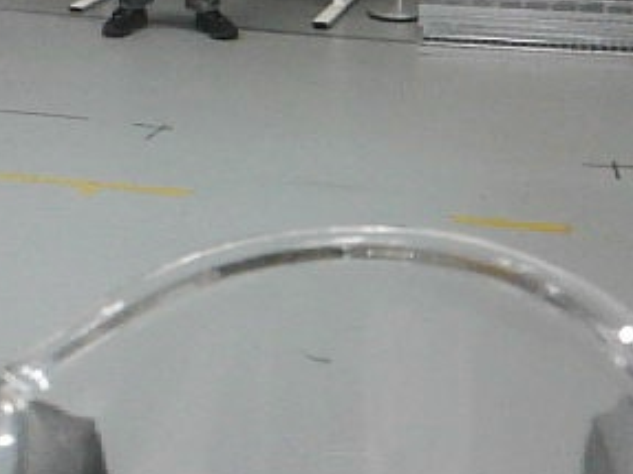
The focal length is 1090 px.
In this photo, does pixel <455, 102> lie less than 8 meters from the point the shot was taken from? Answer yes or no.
Yes
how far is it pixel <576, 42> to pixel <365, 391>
401 centimeters
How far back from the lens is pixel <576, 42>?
395 centimeters
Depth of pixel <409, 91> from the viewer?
352 centimeters
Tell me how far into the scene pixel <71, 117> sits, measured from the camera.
331 centimeters
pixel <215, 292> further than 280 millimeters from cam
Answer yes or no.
No
